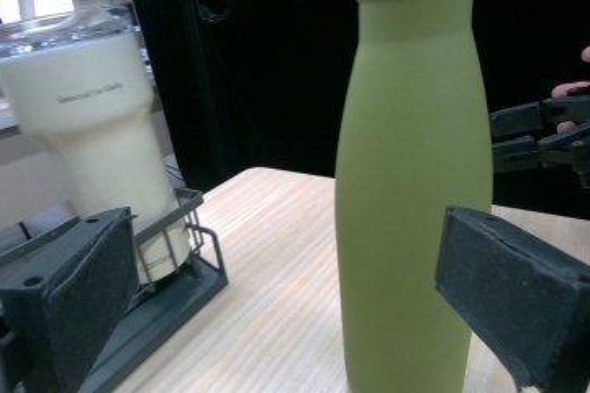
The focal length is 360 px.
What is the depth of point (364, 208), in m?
0.15
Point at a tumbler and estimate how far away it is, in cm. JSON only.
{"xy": [95, 140], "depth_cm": 24.6}
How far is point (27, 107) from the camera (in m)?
0.23
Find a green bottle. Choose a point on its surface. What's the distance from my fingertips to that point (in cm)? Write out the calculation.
Where the fingertips would meet: at (289, 220), depth ≈ 11.4 cm
Green bottle: at (412, 189), depth ≈ 14.2 cm
Forward = object depth − fingertip depth = 14.2 − 11.4 = 2.8 cm
Right of the fingertips ≈ 5.2 cm
Down from the fingertips ≈ -1.1 cm
Total distance = √(forward² + right² + down²) = √(2.8² + 5.2² + (-1.1)²) = 6.0 cm
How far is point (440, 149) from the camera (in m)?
0.14
